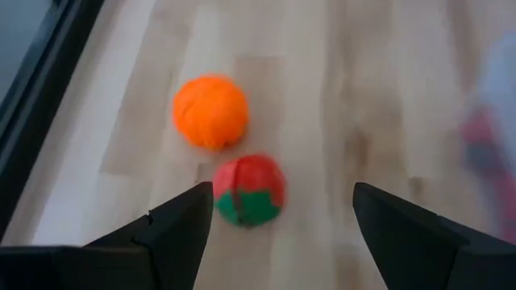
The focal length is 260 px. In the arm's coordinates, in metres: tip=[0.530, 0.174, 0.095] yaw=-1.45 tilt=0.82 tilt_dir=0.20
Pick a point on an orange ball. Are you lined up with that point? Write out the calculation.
Orange ball: at (210, 112)
Spot straight below the gripper: (286, 223)
Error right in the image ≈ -0.044 m
Error up in the image ≈ 0.062 m
Image right, in the arm's axes = (cos(yaw), sin(yaw)) = (cos(-1.45), sin(-1.45)) = (0.121, -0.993)
Image up, in the arm's axes = (-sin(yaw), cos(yaw)) = (0.993, 0.121)
Move = error right × image right + error up × image up = -0.044 × (0.121, -0.993) + 0.062 × (0.993, 0.121) = (0.056, 0.051) m
Target = tip + move = (0.530, 0.174) + (0.056, 0.051) = (0.586, 0.225) m
Distance to move = √(0.056² + 0.051²) = 0.076 m
Lined up (within 0.02 m)? 0.076 ≥ 0.02, so no
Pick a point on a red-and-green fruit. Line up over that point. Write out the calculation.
Red-and-green fruit: at (247, 191)
Spot straight below the gripper: (286, 223)
Error right in the image ≈ -0.020 m
Error up in the image ≈ 0.009 m
Image right, in the arm's axes = (cos(yaw), sin(yaw)) = (cos(-1.45), sin(-1.45)) = (0.121, -0.993)
Image up, in the arm's axes = (-sin(yaw), cos(yaw)) = (0.993, 0.121)
Move = error right × image right + error up × image up = -0.020 × (0.121, -0.993) + 0.009 × (0.993, 0.121) = (0.007, 0.021) m
Target = tip + move = (0.530, 0.174) + (0.007, 0.021) = (0.537, 0.195) m
Distance to move = √(0.007² + 0.021²) = 0.022 m
Lined up to begin with (within 0.02 m)? 0.022 ≥ 0.02, so no
